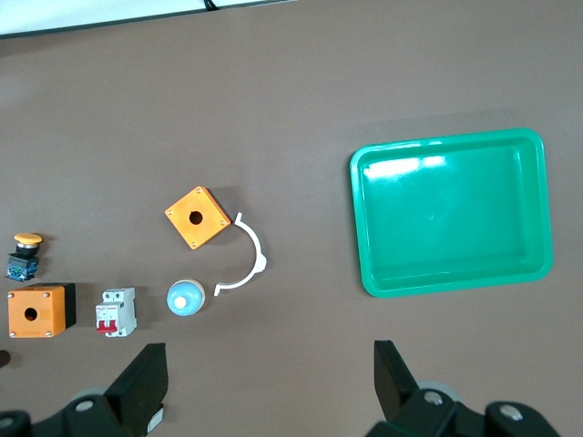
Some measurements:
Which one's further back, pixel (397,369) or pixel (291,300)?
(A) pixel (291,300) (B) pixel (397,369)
A
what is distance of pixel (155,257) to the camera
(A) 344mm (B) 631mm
B
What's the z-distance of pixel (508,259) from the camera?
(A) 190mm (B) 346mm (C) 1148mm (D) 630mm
D
